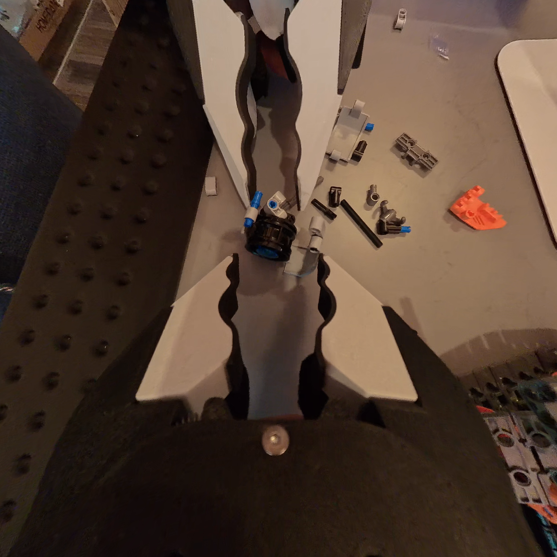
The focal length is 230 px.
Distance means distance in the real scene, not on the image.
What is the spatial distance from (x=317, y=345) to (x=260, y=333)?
0.093 m

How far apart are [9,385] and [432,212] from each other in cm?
30.7

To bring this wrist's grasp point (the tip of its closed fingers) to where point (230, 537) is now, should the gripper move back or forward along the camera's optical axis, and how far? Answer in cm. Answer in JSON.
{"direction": "back", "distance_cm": 11.5}

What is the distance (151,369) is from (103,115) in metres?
0.208

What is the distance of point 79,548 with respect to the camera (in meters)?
0.036

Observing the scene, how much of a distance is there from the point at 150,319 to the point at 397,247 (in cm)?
18.4

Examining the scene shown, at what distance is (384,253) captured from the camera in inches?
7.09

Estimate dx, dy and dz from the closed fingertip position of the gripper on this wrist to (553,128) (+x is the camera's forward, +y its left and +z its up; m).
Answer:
(0.050, -0.238, 0.115)

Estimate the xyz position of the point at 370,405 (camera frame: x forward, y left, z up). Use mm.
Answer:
(62, -24, -34)

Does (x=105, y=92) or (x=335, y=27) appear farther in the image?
(x=105, y=92)

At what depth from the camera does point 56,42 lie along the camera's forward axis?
1546mm

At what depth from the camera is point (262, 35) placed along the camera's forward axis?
15.3cm

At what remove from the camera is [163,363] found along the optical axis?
69 mm

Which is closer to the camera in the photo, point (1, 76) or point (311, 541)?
point (311, 541)

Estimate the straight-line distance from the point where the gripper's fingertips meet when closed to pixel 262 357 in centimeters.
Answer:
7.2

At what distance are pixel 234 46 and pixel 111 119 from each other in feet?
0.386

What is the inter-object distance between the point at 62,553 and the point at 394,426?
0.064m

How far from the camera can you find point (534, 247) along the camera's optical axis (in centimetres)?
18.3

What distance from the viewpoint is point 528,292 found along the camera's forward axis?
175mm

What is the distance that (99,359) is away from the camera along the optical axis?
139mm

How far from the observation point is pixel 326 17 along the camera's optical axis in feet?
0.353

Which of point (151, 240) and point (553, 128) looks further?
point (553, 128)

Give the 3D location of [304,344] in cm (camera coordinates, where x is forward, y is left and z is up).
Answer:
(16.5, -1.8, -4.7)

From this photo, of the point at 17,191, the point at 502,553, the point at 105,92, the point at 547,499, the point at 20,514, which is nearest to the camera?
the point at 502,553

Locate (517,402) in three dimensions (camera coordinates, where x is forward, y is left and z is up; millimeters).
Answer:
(152, -155, -81)

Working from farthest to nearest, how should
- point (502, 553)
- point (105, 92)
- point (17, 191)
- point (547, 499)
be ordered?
point (105, 92)
point (17, 191)
point (547, 499)
point (502, 553)

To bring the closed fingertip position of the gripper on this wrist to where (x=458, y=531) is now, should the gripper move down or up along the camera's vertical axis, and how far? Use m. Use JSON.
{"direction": "down", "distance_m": 0.057}
